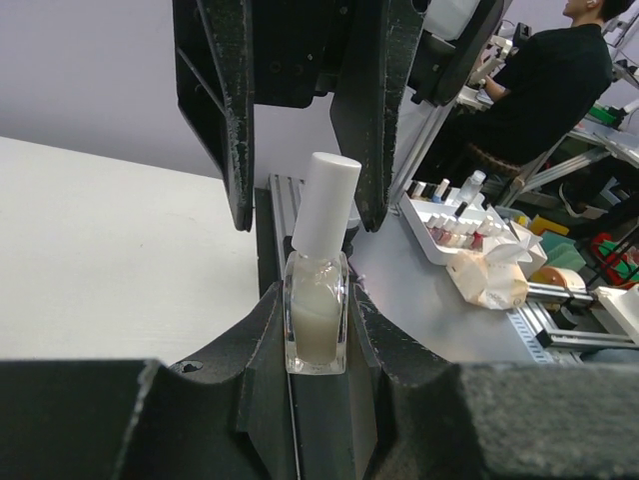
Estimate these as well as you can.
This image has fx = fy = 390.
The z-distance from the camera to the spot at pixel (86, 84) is 69 cm.
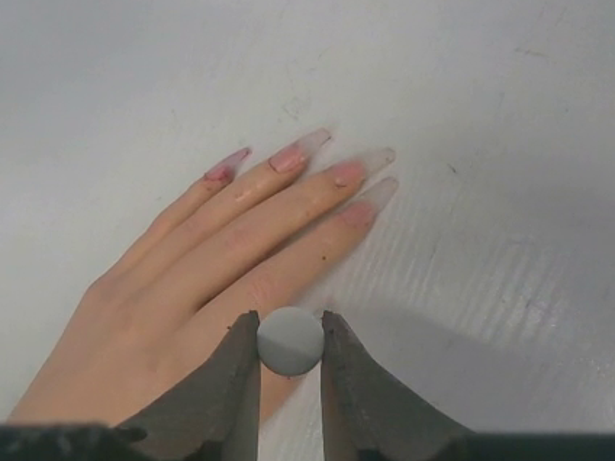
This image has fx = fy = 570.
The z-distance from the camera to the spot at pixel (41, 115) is 29 cm.
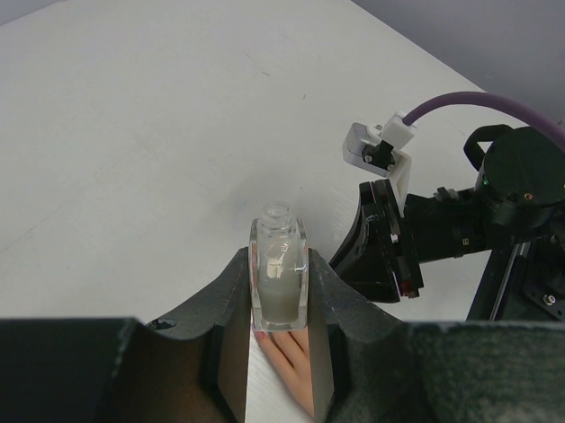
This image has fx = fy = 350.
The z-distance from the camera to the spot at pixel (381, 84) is 58 cm.
